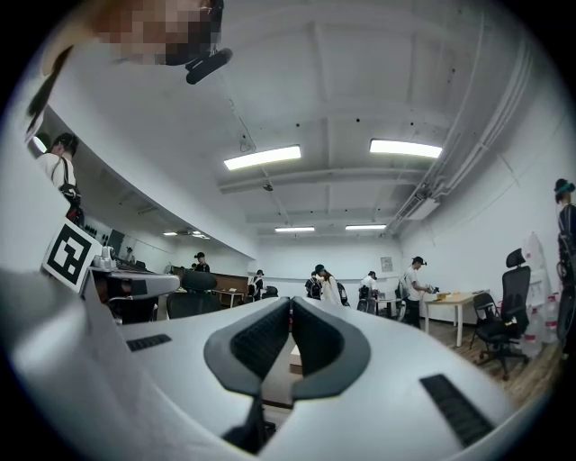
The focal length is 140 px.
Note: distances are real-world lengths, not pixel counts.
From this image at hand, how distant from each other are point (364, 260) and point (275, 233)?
11.312 feet

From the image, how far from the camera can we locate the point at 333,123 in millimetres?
1930

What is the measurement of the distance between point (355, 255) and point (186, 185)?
539.6cm

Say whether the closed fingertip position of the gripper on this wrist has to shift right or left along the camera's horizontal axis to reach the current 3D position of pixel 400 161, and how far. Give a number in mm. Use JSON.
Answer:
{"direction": "right", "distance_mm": 2367}

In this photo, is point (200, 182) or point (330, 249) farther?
point (330, 249)

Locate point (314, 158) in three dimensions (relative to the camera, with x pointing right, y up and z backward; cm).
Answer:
(47.5, 152.9, -261.8)

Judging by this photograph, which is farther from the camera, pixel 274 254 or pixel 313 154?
pixel 274 254

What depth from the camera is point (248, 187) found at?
3.25 meters

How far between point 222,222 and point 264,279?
9.141ft

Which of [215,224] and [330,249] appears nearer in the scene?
[215,224]

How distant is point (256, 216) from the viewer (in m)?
4.70

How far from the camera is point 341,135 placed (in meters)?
2.10

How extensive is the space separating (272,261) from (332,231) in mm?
2584

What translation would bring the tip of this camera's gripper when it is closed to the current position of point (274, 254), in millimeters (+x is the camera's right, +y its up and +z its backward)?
(-664, -869, -5271)

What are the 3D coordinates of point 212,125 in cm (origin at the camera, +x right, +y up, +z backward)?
(-144.7, 194.2, -191.9)

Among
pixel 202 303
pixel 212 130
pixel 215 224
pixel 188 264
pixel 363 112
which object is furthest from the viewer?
pixel 188 264

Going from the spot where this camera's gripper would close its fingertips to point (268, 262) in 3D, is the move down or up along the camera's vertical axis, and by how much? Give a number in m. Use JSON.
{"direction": "down", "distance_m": 1.190}

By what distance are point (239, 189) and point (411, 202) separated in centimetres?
432.9

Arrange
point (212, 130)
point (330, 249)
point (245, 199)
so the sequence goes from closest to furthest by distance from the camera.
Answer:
point (212, 130) → point (245, 199) → point (330, 249)

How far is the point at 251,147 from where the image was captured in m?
1.87

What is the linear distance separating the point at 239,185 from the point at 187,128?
5.877ft

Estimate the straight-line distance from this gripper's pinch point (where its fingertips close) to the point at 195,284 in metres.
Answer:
1.02

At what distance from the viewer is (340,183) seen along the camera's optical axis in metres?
2.77

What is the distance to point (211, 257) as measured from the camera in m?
5.83

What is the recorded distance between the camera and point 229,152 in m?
2.48

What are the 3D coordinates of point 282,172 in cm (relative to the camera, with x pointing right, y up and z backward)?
(-22.4, 138.3, -304.0)

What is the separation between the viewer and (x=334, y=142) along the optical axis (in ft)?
7.39
